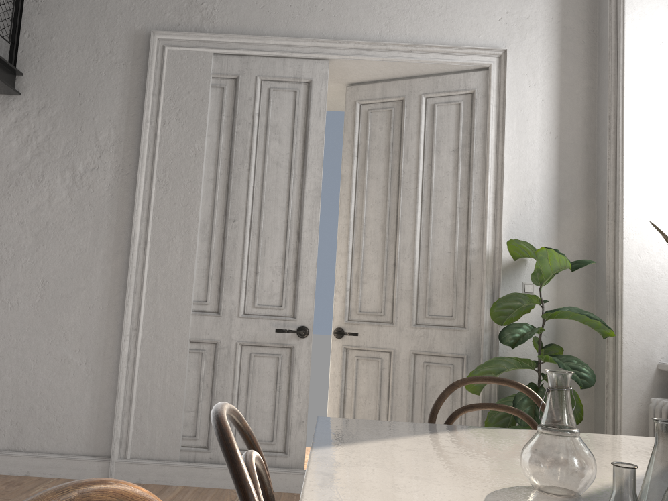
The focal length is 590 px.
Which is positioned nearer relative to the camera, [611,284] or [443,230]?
[611,284]

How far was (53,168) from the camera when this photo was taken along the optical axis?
3931 millimetres

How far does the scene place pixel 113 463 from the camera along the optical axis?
367 centimetres

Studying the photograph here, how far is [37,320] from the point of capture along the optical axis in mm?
3812

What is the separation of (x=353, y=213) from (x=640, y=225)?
183 centimetres

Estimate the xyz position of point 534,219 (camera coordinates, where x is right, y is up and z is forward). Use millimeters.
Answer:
(1300, 200, 3873)

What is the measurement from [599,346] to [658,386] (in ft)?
1.36

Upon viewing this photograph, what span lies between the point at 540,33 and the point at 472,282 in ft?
5.72

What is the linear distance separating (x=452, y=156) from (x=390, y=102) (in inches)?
24.6

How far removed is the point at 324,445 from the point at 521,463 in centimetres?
46

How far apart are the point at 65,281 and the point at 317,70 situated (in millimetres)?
2166

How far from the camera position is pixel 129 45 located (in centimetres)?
403

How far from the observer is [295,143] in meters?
3.97

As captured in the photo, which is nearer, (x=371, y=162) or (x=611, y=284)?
(x=611, y=284)

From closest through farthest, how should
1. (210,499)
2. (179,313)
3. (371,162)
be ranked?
(210,499) < (179,313) < (371,162)

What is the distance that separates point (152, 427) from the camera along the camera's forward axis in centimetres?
373

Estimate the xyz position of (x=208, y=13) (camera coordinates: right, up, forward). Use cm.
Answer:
(-85, 161, 405)

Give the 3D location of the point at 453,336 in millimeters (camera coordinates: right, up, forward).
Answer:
(778, -558, 3863)

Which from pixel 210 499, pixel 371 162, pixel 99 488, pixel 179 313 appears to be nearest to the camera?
pixel 99 488

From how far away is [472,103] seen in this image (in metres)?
4.04

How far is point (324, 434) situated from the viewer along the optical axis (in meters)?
1.50

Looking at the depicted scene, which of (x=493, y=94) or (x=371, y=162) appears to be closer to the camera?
(x=493, y=94)

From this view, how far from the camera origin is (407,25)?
4.03 m
